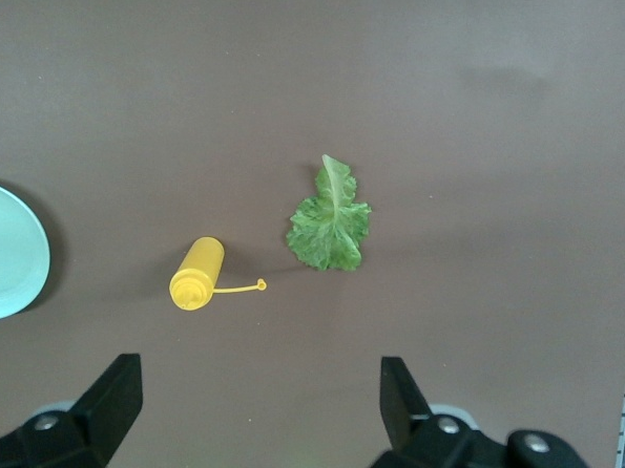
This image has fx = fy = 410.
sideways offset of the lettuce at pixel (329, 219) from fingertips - Right: 67 millimetres.
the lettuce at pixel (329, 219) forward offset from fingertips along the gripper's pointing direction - 408 millimetres.
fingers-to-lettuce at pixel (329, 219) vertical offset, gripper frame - Up: 10 millimetres.
